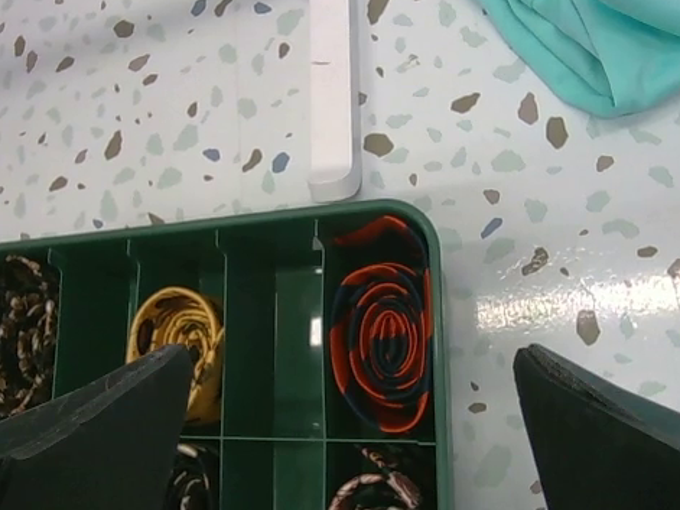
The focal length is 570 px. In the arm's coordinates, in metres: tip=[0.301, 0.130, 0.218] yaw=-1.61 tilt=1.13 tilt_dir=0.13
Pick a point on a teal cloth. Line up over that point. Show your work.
Teal cloth: pixel (624, 20)
Spot straight below the gripper: (438, 385)
Error right in the picture ≈ 0.100 m
Error up in the picture ≈ 0.199 m
Picture right, in the arm's axes = (cos(yaw), sin(yaw)) = (cos(-1.61), sin(-1.61)) = (-0.039, -0.999)
Picture up, in the arm's axes = (-sin(yaw), cos(yaw)) = (0.999, -0.039)
Move = error right × picture right + error up × picture up = 0.100 × (-0.039, -0.999) + 0.199 × (0.999, -0.039) = (0.195, -0.108) m
New position = tip + move = (0.301, 0.130) + (0.195, -0.108) = (0.496, 0.022) m
Length of the move = √(0.195² + (-0.108)²) = 0.223 m
Lined up before the move (within 0.02 m)? 0.223 ≥ 0.02, so no
